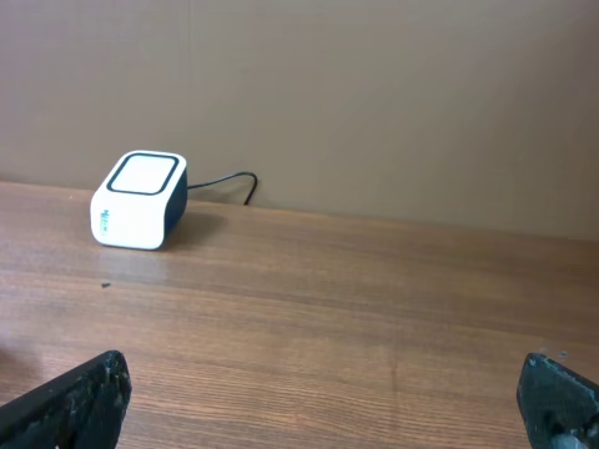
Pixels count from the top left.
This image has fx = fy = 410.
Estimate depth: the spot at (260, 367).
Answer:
34.1 cm
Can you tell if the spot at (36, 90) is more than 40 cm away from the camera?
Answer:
yes
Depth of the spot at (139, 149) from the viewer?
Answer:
63.0 cm
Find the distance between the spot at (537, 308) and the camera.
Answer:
43.9 cm
